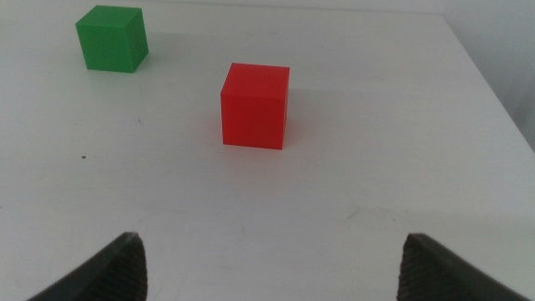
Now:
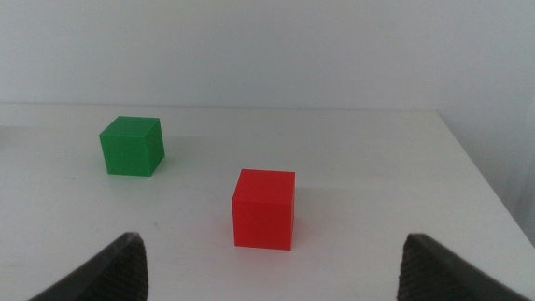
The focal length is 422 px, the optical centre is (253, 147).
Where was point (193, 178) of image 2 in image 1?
[180, 75]
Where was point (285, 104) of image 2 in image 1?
[281, 2]
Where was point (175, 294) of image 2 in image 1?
[161, 189]
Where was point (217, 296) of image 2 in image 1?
[204, 192]
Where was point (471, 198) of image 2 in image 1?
[472, 102]
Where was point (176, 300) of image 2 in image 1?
[162, 195]
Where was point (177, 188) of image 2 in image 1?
[163, 85]
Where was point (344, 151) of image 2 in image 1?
[342, 53]
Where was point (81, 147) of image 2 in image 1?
[58, 41]
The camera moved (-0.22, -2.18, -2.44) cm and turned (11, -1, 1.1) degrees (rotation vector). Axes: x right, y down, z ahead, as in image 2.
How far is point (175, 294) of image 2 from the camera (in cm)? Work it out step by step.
In image 1: (161, 189)
Lens distortion: small
With the camera's turn undone = (161, 189) rotated by (-11, 1, -1.1) degrees = (167, 275)
Disparity in y = 275 - 294 = -19 px
Pixels from centre = 275 - 147 = 128 px
Depth = (focal length * move down - pixels from centre * move ahead) / disparity = (422 * (-2.18) - 128 * (-2.44)) / (-19) = (-919.96 - (-312.32)) / (-19) = -607.64 / (-19) = 32.0 cm
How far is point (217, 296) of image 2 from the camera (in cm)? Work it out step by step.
In image 1: (204, 192)
Lens distortion: small
With the camera's turn undone = (204, 192) rotated by (-11, 1, -1.1) degrees = (211, 277)
Disparity in y = 277 - 296 = -19 px
Pixels from centre = 277 - 147 = 130 px
Depth = (focal length * move down - pixels from centre * move ahead) / disparity = (422 * (-2.18) - 130 * (-2.44)) / (-19) = (-919.96 - (-317.2)) / (-19) = -602.76 / (-19) = 31.7 cm
